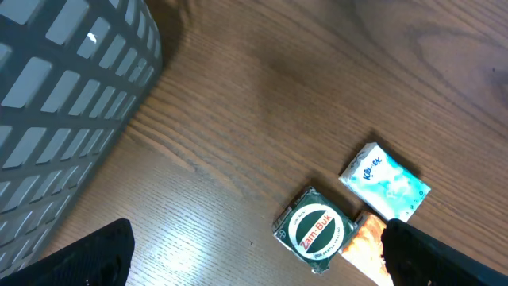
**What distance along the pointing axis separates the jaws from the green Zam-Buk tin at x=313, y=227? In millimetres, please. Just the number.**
126

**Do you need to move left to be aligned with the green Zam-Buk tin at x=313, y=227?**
no

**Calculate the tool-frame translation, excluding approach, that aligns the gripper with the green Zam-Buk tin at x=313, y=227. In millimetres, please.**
58 to the right / 119 down

